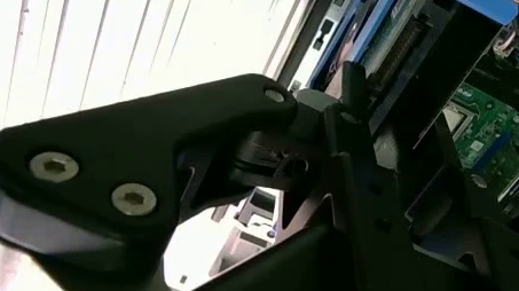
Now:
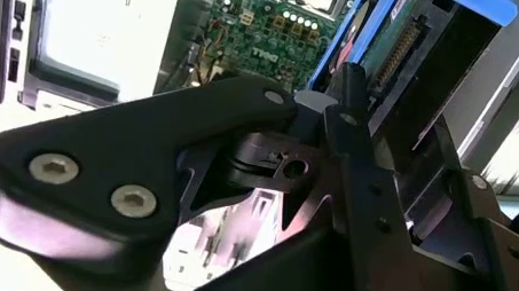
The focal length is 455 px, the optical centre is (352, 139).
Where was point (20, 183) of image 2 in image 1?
on the gripper
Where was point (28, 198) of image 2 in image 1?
on the gripper
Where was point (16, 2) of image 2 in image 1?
hidden
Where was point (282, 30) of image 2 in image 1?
hidden
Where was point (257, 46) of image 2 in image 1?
hidden
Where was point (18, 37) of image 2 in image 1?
hidden
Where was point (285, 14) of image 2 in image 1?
hidden
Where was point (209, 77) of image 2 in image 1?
hidden
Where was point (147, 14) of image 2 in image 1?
hidden
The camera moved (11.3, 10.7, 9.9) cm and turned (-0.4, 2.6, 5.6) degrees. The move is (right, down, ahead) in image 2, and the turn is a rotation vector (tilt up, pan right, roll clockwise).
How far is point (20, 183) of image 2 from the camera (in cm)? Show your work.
Match in image 1: it moves with the camera, so can't triangulate
Estimated depth: about 6.2 cm
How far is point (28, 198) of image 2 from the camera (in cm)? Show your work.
Match in image 1: it moves with the camera, so can't triangulate
Estimated depth: about 6.1 cm
